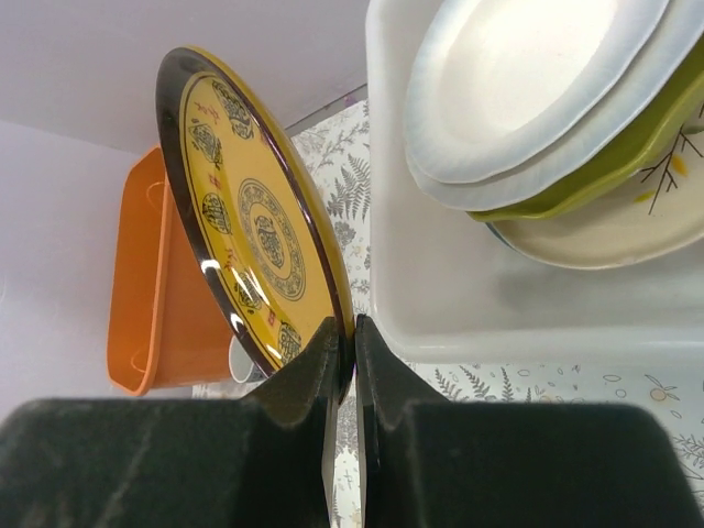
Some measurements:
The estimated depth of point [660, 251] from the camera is 0.229 m.
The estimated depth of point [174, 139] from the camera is 0.200 m.
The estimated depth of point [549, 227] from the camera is 0.296 m.
